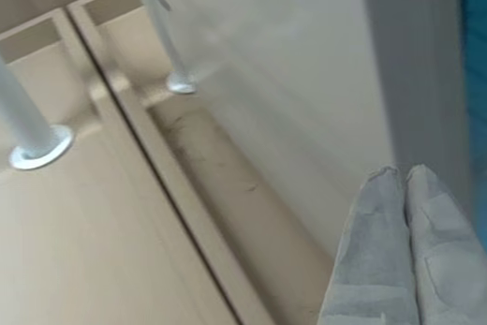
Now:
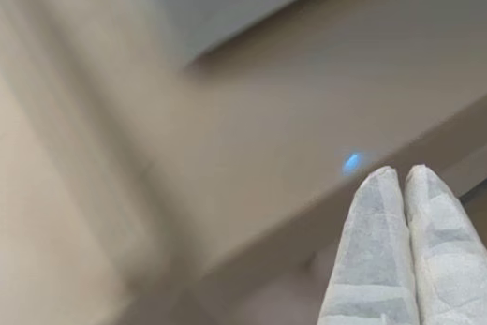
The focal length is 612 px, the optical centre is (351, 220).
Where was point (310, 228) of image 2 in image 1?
out of view
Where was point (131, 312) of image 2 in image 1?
out of view
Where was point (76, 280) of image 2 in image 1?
out of view
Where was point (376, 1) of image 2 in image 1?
out of view
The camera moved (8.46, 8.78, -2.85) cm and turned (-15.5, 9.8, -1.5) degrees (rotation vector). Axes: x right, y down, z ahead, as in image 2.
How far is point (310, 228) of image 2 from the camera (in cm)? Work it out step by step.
Same point in image 1: out of view, so can't triangulate
Estimated depth ≈ 36.3 cm
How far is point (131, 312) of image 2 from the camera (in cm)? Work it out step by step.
Same point in image 1: out of view, so can't triangulate
Estimated depth ≈ 31.5 cm
